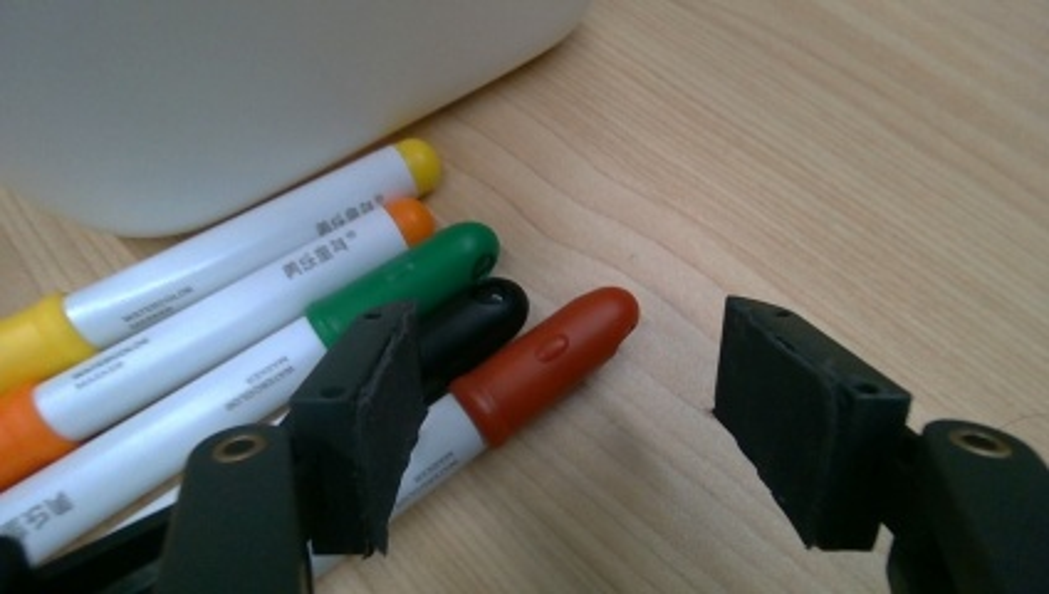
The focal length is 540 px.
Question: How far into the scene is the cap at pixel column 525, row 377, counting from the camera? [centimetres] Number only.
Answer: 11.4

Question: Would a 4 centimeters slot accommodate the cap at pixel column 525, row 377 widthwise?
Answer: yes

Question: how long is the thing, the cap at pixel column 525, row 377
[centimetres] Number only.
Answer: 4.6

